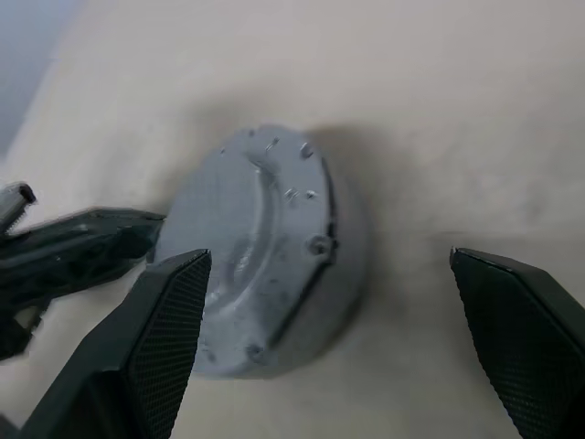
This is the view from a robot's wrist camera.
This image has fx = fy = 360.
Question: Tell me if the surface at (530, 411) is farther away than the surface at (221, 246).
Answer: No.

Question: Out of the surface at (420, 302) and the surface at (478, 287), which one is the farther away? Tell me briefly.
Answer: The farther one is the surface at (420, 302).

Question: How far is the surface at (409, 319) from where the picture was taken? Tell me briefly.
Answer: About 11.5 cm from the camera.

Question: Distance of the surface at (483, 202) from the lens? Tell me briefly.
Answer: Roughly 11.8 cm.

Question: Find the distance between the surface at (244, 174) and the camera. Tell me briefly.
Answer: Its depth is about 13.3 cm.

